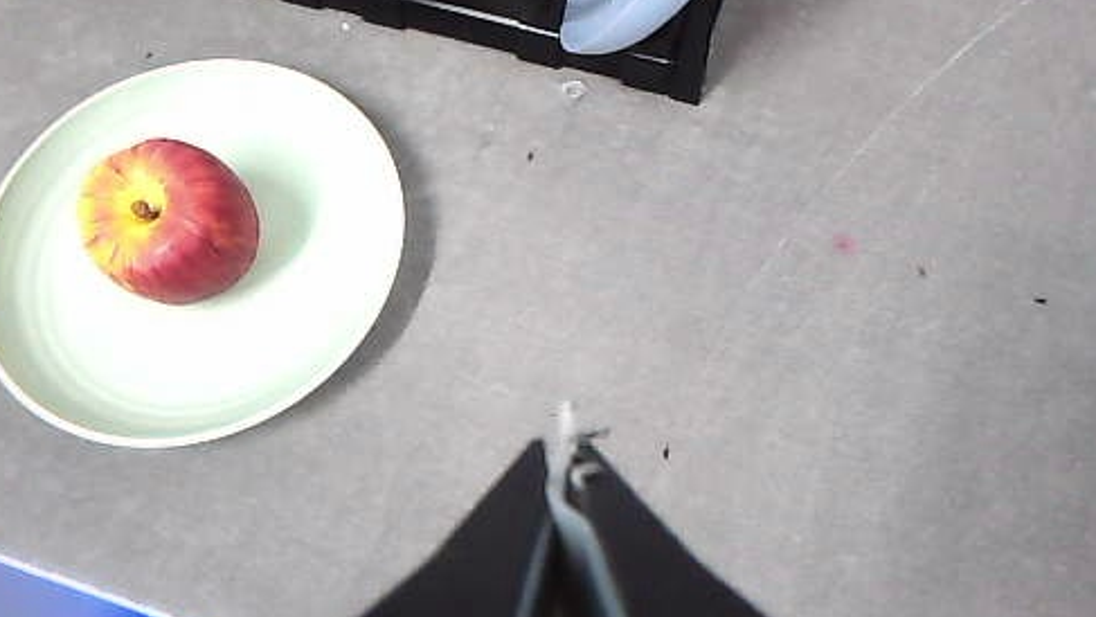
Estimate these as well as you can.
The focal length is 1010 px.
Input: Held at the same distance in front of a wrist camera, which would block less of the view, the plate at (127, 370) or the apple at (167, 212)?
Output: the apple
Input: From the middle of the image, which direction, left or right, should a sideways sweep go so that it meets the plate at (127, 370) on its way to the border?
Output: left
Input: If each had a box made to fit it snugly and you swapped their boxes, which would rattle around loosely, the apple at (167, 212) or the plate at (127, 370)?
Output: the apple
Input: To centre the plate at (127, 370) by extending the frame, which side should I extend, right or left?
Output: left
